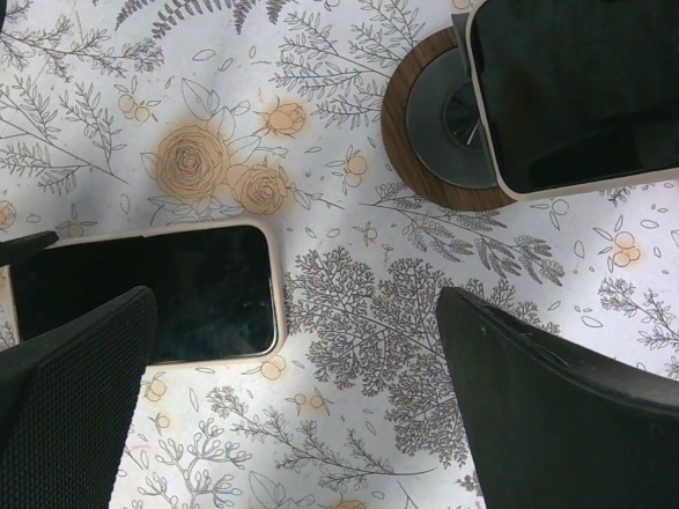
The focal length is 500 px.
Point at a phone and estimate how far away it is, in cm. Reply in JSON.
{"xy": [204, 265], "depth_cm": 26.3}
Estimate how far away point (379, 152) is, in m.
0.261
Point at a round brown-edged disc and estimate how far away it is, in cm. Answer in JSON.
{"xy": [459, 199], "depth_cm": 25.3}
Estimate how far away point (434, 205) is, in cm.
26.1
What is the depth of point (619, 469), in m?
0.066
